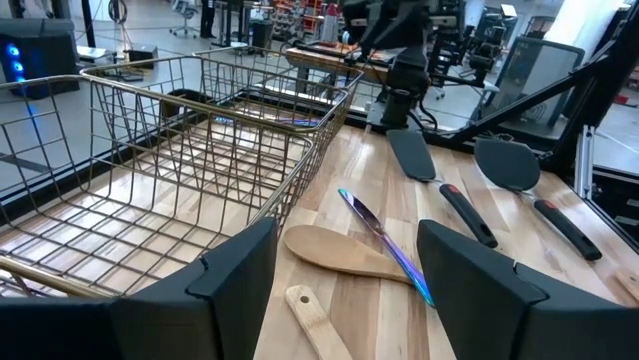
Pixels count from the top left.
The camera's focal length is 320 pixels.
**the wooden spoon at pixel 343,253 less than 0.15 meters from the end effector fingertips
(A) Yes
(B) No**
(B)

